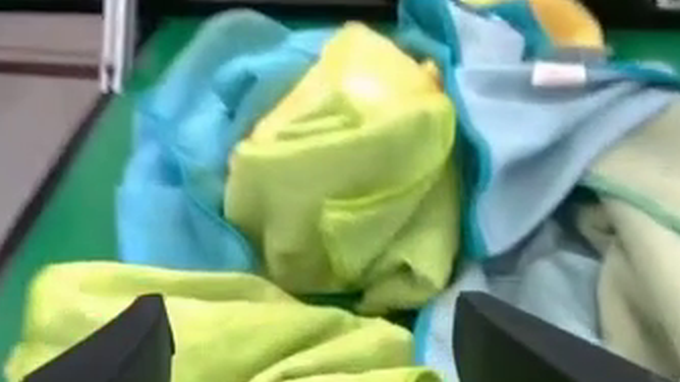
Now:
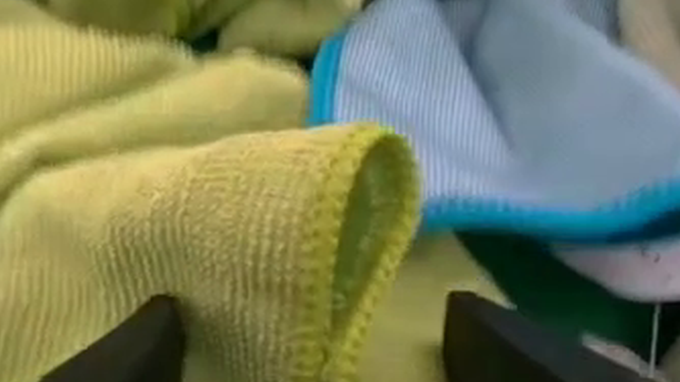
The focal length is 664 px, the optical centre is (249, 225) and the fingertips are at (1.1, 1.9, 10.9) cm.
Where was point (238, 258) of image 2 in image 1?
out of view
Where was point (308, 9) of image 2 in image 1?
[414, 286]
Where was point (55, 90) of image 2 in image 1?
[287, 337]
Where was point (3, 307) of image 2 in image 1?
out of view
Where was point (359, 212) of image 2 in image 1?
out of view
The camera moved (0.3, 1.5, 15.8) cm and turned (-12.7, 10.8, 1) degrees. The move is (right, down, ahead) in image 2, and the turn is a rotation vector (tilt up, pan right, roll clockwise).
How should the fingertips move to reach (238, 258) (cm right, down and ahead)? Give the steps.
In image 1: out of view, so can't triangulate
Estimated depth ~ 9.4 cm
Right of the camera = (x - centre x) * depth / focal length = (238 - 249) * 9.4 / 664 = -0.2 cm
Down from the camera = (y - centre y) * depth / focal length = (258 - 225) * 9.4 / 664 = 0.5 cm
Offset = (right, down, depth) - fingertips = (-0.2, 0.5, 9.4) - (1.1, 1.9, 10.9) = (-1.3, -1.4, -1.5) cm
Would the fingertips close on that exact spot? no
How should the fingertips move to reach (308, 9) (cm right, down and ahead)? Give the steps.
In image 1: (414, 286)
Lens distortion: small
With the camera's turn undone = (414, 286) rotated by (12.7, -10.8, -1) degrees = (285, 136)
Parallax in y = 136 - 9 = 127 px
Pixels from centre = 136 - 225 = -89 px
Depth = (focal length * move down - pixels from centre * move ahead) / parallax = (664 * 1.5 - (-89) * 15.8) / 127 = (996 - (-1406.2)) / 127 = 2402.2 / 127 = 18.9 cm
Right of the camera = (x - centre x) * depth / focal length = (308 - 249) * 18.9 / 664 = 1.7 cm
Down from the camera = (y - centre y) * depth / focal length = (9 - 225) * 18.9 / 664 = -6.1 cm
Offset = (right, down, depth) - fingertips = (1.7, -6.1, 18.9) - (1.1, 1.9, 10.9) = (0.6, -8.0, 8.0) cm
Would the fingertips close on that exact spot? no
